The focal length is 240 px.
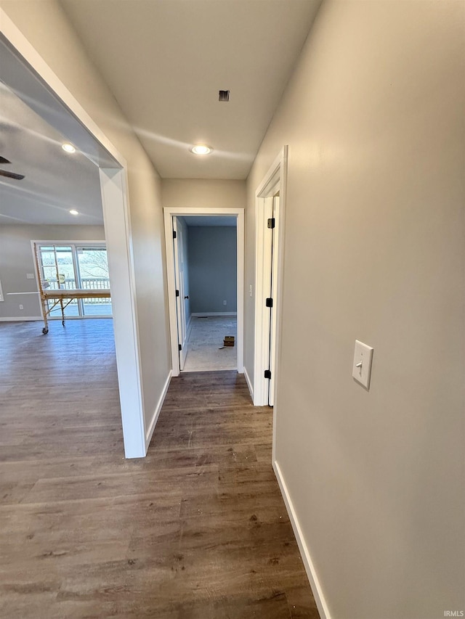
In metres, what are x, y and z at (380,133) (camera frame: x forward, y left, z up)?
(0.60, -0.38, 0.45)

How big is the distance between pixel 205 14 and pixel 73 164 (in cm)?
225

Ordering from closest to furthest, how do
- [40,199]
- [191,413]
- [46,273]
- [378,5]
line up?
[378,5] → [191,413] → [40,199] → [46,273]

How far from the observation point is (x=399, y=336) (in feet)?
1.87

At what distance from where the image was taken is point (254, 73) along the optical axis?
1.24 metres

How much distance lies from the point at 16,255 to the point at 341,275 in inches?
295

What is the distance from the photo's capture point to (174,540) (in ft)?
4.16

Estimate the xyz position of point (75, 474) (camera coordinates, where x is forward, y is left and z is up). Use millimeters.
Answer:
(1688, 1110, -1170)

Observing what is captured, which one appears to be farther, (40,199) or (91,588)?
(40,199)

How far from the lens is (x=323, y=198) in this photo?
0.91 metres

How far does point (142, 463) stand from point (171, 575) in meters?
0.76

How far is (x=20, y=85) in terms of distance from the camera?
2.64 feet

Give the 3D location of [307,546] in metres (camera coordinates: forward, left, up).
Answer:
(1.13, -0.36, -1.13)

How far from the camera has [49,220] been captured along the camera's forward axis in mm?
5438

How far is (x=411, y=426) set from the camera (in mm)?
539

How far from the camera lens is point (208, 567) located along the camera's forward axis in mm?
1152

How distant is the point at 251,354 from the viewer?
2654mm

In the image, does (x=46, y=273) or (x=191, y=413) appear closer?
(x=191, y=413)

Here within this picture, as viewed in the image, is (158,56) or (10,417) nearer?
(158,56)

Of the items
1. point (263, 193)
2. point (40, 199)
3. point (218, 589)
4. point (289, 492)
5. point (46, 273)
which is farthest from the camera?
point (46, 273)

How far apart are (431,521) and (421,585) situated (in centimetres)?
18

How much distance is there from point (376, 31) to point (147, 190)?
1.87 metres

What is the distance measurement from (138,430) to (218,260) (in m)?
4.95
